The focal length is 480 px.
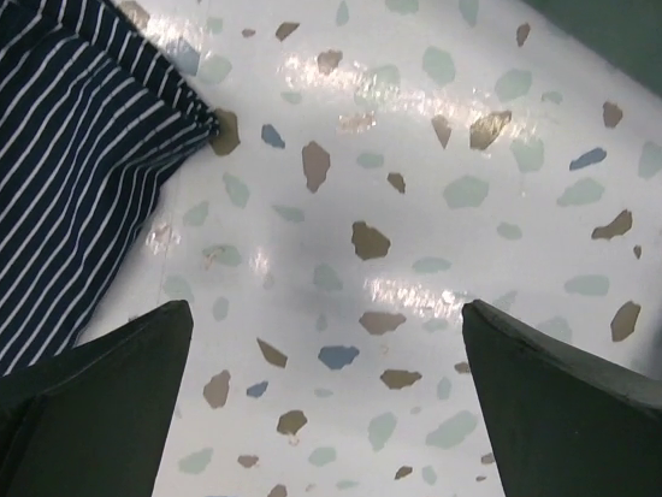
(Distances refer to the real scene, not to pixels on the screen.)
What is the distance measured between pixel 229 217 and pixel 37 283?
85 mm

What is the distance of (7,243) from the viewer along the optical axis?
0.195 meters

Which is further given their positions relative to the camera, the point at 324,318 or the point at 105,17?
the point at 324,318

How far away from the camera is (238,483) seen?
23.9 cm

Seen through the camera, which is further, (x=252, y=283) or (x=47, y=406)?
(x=252, y=283)

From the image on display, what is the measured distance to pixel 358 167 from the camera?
20.2 cm

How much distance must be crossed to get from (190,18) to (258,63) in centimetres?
3.1

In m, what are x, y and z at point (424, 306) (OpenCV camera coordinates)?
(0.043, 0.027, 0.218)

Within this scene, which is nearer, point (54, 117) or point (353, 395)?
point (54, 117)

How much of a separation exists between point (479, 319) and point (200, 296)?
0.130 m

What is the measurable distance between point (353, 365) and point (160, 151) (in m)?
0.128

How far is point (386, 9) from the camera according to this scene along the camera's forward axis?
187 millimetres

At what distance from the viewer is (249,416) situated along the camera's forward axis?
0.230m

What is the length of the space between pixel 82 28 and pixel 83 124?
0.036m

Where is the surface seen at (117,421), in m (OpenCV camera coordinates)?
(-0.045, 0.036, 0.098)

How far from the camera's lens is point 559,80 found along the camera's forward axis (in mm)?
196

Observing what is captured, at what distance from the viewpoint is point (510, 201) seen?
0.208m

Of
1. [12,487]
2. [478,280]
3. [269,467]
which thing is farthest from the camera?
[269,467]

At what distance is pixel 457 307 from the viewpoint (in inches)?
8.63

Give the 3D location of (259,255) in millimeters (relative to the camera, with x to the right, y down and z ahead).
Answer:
(-32, 3, 210)

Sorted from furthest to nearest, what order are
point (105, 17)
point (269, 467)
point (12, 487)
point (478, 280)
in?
point (269, 467), point (478, 280), point (105, 17), point (12, 487)

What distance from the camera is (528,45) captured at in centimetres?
19.2
